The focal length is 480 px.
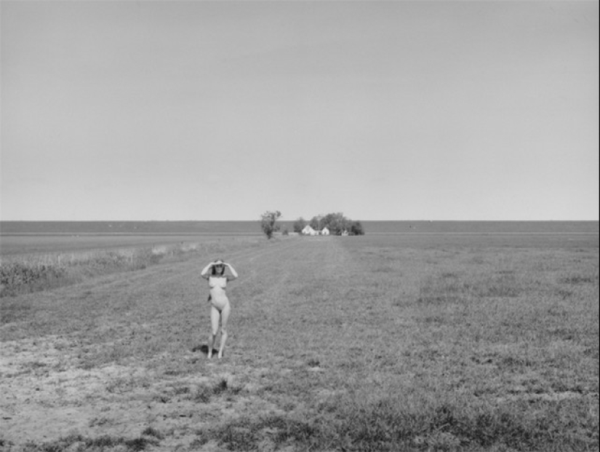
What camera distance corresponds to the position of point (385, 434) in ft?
22.8

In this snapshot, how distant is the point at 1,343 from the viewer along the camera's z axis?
12633 millimetres

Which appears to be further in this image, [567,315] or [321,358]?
[567,315]

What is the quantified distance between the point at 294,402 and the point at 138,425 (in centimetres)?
248

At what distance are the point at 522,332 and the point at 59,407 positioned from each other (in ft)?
38.7

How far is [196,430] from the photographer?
22.8 feet

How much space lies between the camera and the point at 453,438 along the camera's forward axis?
6.93 meters

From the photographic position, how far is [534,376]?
9.63m

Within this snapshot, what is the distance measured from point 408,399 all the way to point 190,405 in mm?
3659

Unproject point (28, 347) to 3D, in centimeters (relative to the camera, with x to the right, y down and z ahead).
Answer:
(-687, 307, 1218)

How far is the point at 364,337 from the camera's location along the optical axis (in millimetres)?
13164

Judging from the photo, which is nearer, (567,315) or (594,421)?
(594,421)

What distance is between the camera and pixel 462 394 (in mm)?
8492

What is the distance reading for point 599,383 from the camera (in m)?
9.24

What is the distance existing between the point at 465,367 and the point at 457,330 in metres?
3.97

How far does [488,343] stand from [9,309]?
16660 millimetres

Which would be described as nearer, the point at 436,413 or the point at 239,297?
the point at 436,413

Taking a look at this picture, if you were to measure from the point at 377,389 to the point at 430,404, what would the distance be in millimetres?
1068

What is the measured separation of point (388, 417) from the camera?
24.5 feet

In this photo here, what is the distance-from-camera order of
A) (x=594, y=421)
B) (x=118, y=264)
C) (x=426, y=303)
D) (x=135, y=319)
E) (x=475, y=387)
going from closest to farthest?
(x=594, y=421), (x=475, y=387), (x=135, y=319), (x=426, y=303), (x=118, y=264)

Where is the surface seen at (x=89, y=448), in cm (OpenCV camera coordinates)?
(-277, 293, 633)

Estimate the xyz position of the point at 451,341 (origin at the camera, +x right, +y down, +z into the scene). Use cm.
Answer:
(400, 304, 1273)

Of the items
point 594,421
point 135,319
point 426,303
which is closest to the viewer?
point 594,421
